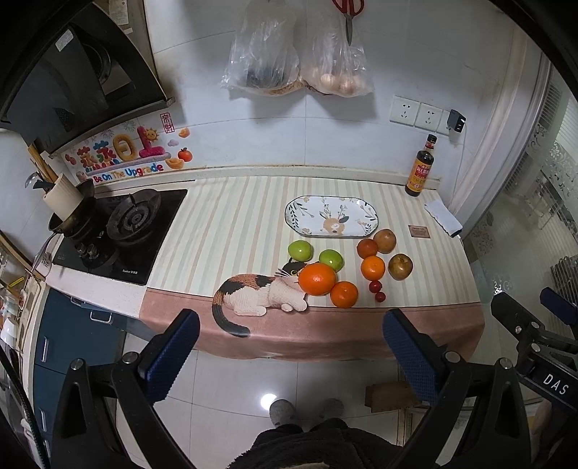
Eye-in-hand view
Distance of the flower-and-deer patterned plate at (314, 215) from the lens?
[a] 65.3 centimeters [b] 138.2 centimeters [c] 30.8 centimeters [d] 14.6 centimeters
a
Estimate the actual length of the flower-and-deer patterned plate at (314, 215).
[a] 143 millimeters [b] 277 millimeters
b
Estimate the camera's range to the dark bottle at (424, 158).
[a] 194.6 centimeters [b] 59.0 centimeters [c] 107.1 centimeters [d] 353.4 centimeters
b
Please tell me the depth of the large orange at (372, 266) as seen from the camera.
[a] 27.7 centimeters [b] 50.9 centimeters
b
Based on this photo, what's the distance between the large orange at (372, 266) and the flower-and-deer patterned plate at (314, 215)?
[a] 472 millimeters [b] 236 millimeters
b
